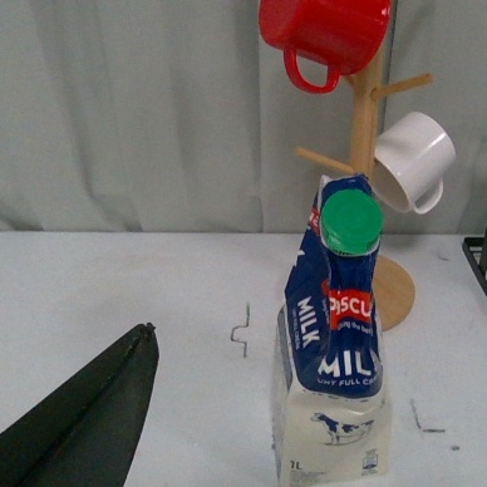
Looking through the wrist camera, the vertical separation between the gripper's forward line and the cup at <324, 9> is 28 millimetres up.
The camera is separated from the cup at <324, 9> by 323 millimetres.
